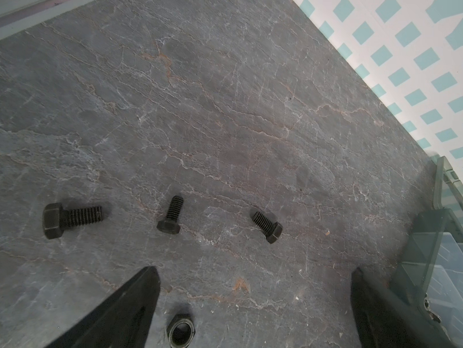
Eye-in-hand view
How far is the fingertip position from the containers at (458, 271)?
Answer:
41.5 centimetres in a straight line.
